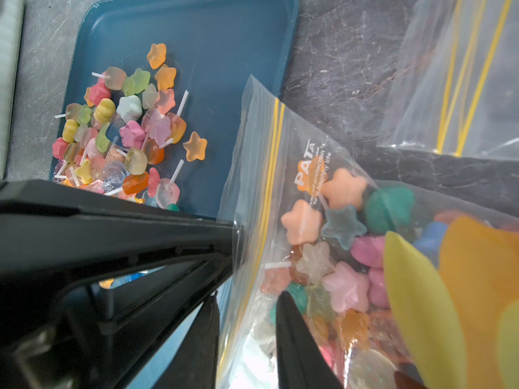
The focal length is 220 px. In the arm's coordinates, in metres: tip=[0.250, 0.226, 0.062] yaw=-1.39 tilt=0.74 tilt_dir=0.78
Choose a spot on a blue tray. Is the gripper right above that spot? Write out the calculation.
Blue tray: at (227, 39)
Where the gripper would land: (271, 291)
Offset right in the image ≈ -0.039 m
Offset up in the image ≈ 0.168 m
Image right, in the arm's axes = (cos(yaw), sin(yaw)) = (cos(-1.39), sin(-1.39)) = (0.180, -0.984)
Image up, in the arm's axes = (-sin(yaw), cos(yaw)) = (0.984, 0.180)
Move = offset right × image right + offset up × image up = -0.039 × (0.180, -0.984) + 0.168 × (0.984, 0.180) = (0.158, 0.069) m
New position = tip + move = (0.250, 0.226) + (0.158, 0.069) = (0.408, 0.295) m
Length of the move = √(0.158² + 0.069²) = 0.172 m
Lined up (within 0.02 m)? 0.172 ≥ 0.02, so no
